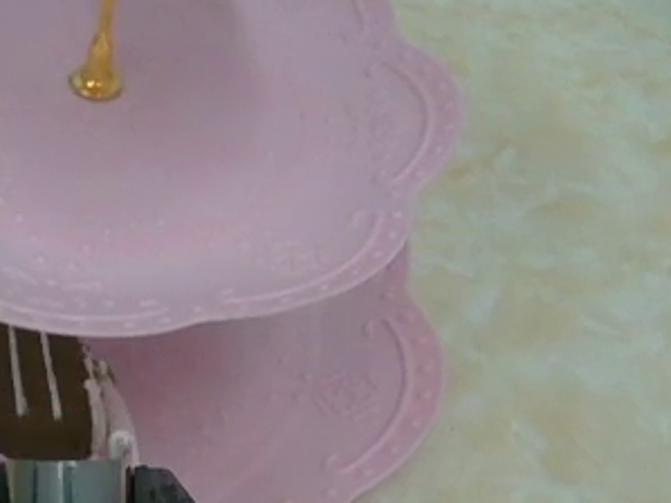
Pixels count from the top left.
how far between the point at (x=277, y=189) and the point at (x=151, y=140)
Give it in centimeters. roughly 3.7 centimeters
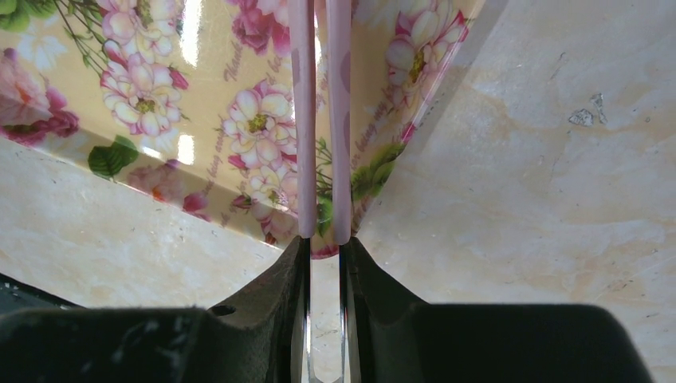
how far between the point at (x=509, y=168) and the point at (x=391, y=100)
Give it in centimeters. roughly 5.4 centimeters
